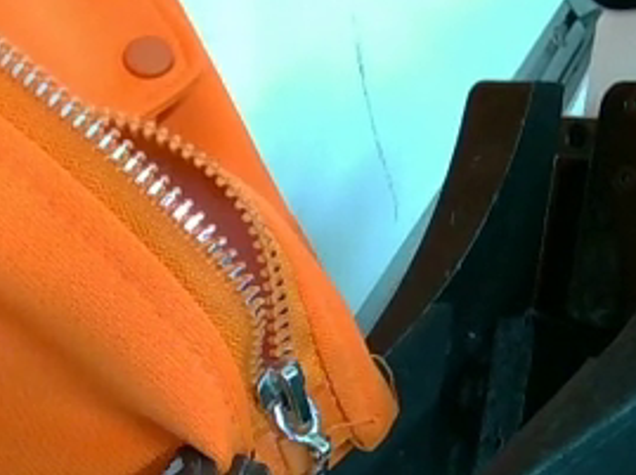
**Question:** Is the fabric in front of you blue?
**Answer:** No, the fabric is orange.

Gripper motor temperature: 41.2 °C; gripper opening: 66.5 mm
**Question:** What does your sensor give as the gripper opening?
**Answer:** My gripper opening reads 66.5 mm.

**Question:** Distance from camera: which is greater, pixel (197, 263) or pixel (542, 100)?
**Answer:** That's pixel (542, 100).

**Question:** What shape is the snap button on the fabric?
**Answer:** Round, like a disc

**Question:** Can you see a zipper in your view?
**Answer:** Yes, there is a zipper on the orange fabric.

